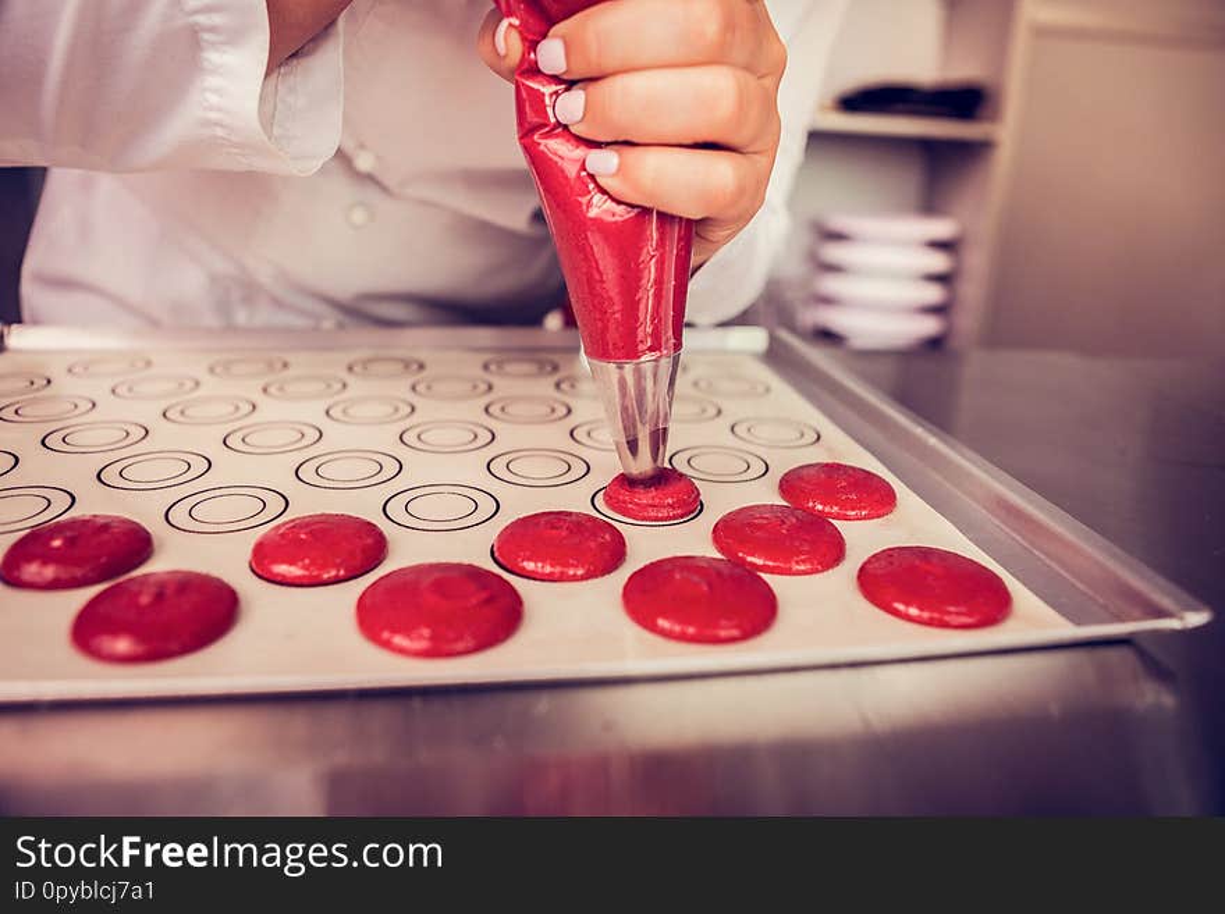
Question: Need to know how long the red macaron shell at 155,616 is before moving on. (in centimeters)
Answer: 4.5 centimeters.

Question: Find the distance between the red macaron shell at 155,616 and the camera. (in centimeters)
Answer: 33.3 centimeters.

